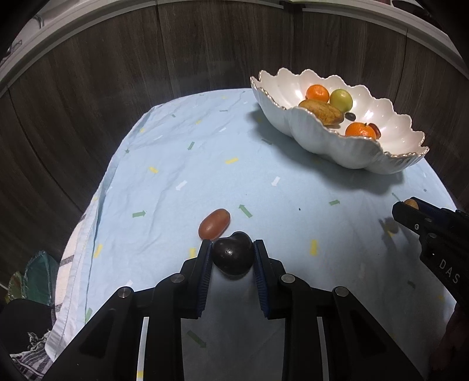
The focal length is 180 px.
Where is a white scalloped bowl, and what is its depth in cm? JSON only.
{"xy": [279, 94], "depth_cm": 27.3}
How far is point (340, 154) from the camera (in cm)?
14.9
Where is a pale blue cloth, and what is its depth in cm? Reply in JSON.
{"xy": [199, 154], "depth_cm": 21.2}
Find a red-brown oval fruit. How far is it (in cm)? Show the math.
Pixel: (215, 222)
Opposite edges: (202, 238), (226, 210)
Apparent size = √((226 - 202)² + (238 - 210)²) = 37 px
True size ≈ 3.0 cm
Depth = focal length · true size / apparent size = 180 · 3.0 / 37 = 14.6 cm
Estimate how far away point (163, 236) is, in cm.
14.4
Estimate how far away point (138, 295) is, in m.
0.067
